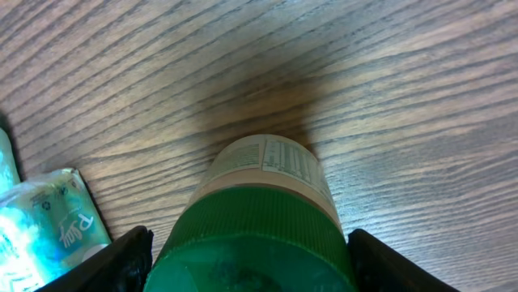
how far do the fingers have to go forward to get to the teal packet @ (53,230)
Looking down the gripper's axis, the fingertips are behind the teal packet @ (53,230) by 32mm.
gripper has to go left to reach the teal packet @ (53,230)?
yes
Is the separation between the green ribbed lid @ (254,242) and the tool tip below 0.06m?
yes
